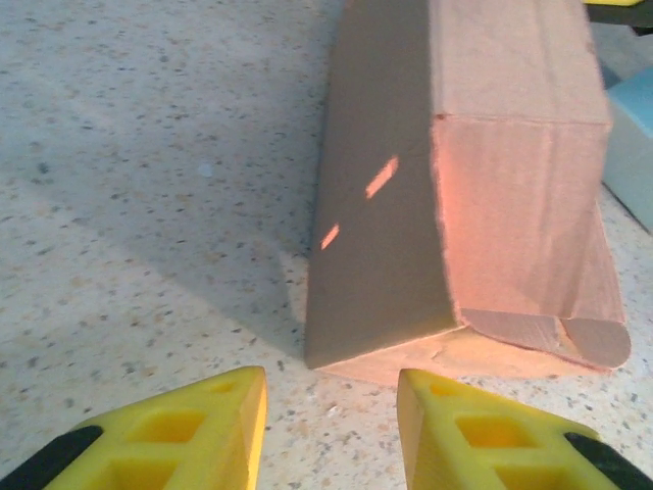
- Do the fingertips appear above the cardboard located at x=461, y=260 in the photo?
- No.
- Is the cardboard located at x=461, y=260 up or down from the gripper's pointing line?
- Move the gripper up.
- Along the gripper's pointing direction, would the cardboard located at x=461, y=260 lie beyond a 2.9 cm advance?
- no
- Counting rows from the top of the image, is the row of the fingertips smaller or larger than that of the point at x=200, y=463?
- The row number is smaller for the fingertips.
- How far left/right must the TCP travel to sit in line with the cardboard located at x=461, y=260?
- About 3.2 cm right, I think.
